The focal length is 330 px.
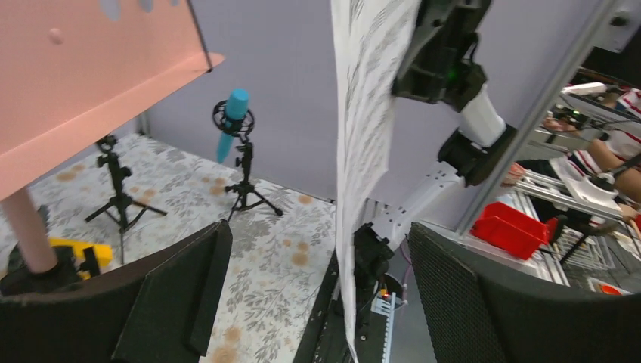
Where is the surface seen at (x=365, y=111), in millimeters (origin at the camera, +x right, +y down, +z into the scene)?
(28, -48, 213)

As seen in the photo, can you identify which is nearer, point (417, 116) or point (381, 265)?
point (381, 265)

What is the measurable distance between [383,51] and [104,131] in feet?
0.61

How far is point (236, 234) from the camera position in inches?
29.78

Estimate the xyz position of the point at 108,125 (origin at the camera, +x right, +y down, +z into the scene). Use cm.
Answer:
(-13.8, -3.9, 20.9)

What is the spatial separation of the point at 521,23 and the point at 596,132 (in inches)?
16.08

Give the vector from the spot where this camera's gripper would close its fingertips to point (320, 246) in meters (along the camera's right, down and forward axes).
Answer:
(-0.001, 0.128, 0.635)

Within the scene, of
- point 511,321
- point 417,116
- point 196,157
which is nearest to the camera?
point 511,321

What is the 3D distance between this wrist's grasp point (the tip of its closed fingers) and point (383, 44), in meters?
0.14

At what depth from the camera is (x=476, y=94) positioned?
42.1cm

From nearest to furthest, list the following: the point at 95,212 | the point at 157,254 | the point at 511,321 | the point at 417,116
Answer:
the point at 511,321 < the point at 157,254 < the point at 95,212 < the point at 417,116

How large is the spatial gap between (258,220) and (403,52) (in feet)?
2.08

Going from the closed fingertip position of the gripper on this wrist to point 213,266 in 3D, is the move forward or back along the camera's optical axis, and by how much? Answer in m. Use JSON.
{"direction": "back", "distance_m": 0.024}

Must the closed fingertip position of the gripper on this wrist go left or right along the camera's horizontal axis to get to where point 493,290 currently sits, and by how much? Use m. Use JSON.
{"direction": "right", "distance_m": 0.042}

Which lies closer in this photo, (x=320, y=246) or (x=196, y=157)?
(x=320, y=246)

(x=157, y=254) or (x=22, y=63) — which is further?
(x=22, y=63)

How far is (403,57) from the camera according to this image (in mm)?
243

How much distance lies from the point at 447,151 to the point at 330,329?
0.40 metres

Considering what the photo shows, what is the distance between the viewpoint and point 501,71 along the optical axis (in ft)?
2.25

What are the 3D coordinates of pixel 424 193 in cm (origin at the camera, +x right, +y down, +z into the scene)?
(19.5, 1.7, 62.0)

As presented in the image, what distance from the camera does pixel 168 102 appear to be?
38.49 inches

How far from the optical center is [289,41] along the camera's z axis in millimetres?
795

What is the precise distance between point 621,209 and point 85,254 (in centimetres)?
163.3

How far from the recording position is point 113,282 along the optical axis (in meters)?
0.08

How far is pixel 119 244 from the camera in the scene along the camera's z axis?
666mm

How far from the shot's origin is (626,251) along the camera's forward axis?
6.760 ft

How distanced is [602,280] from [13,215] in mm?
2440
